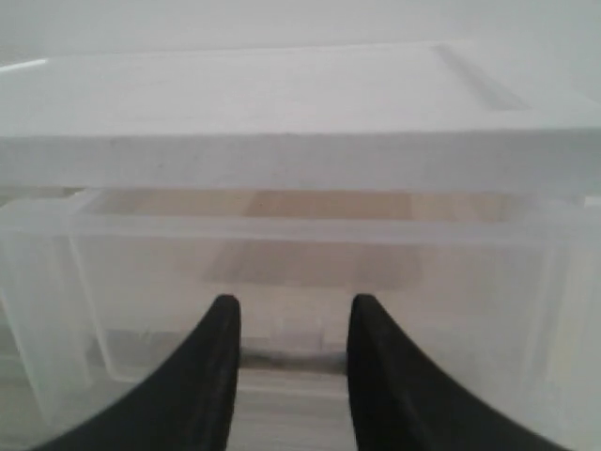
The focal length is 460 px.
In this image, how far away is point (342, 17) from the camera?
0.346m

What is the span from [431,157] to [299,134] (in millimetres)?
37

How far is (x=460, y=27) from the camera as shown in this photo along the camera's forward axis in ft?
1.099

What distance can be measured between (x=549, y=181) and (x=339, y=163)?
0.183 feet

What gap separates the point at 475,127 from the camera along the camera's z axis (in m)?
0.124

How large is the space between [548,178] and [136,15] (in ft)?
1.144

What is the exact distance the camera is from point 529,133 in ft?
0.394

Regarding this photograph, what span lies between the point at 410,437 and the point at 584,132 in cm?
9.3

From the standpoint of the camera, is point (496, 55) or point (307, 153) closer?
point (307, 153)

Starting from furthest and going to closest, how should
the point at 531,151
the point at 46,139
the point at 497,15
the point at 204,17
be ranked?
the point at 204,17, the point at 497,15, the point at 46,139, the point at 531,151

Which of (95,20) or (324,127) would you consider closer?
(324,127)

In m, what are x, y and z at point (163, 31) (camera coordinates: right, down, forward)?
(-0.109, -0.141, 0.374)

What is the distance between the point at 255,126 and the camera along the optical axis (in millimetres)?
139

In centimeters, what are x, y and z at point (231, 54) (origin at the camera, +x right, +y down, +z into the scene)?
(-5.3, -11.9, 36.2)

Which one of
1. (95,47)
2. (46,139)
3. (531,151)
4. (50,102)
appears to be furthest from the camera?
(95,47)

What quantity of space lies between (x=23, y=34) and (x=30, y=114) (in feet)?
0.899

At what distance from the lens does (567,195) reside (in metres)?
0.125

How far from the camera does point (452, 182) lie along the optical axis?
128 mm

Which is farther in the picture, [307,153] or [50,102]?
[50,102]

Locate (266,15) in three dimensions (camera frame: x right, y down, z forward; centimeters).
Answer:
(-2.5, -14.6, 35.5)

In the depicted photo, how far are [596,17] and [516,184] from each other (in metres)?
0.271

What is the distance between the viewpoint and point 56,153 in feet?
0.484

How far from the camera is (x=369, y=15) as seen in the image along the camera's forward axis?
1.122 feet
